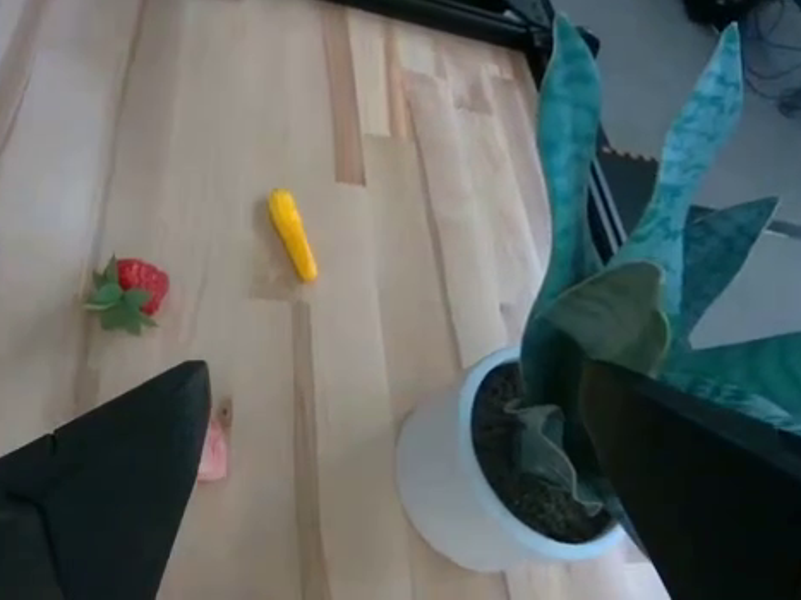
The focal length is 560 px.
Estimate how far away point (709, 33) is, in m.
2.88
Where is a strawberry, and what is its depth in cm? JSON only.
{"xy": [131, 283], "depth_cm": 27.1}
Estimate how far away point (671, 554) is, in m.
0.08
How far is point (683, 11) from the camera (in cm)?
290.7
